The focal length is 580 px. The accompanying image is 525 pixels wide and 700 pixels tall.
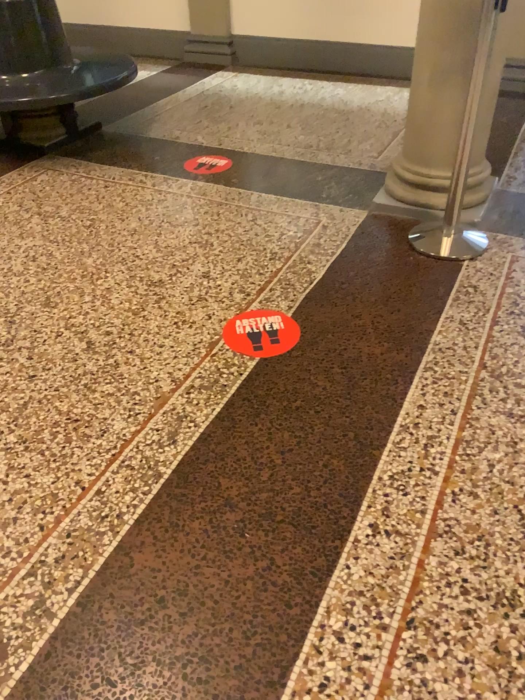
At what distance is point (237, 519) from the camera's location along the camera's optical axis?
1.56 metres

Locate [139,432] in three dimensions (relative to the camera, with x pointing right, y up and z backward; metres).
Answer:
(-0.38, -0.28, -1.82)

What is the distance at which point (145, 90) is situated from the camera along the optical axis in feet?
16.2

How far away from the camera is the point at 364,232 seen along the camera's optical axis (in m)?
2.81

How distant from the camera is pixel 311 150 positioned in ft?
12.3

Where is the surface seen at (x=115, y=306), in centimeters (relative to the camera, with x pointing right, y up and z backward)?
(-60, 15, -237)

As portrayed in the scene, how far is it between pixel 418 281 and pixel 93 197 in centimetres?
187

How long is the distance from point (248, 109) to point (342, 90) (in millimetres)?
948

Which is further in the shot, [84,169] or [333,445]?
[84,169]

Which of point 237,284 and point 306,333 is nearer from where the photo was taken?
point 306,333

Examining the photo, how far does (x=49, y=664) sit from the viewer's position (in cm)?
127

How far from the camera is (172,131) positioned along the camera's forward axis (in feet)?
13.5

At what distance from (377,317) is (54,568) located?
1431mm

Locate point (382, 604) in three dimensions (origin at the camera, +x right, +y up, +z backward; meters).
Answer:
(0.29, -0.61, -1.36)

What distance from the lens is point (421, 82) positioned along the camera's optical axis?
2656 millimetres

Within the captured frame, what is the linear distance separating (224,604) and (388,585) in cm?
40

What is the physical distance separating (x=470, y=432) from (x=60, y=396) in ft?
4.38

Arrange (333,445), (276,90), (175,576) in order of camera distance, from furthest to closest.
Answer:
(276,90)
(333,445)
(175,576)

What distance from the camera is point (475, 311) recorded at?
2273 mm

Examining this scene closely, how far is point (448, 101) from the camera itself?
258 centimetres

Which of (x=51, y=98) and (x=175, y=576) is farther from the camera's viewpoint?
(x=51, y=98)

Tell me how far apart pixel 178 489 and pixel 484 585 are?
2.72ft

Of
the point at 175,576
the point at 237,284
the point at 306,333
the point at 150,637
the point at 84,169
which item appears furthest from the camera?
the point at 84,169
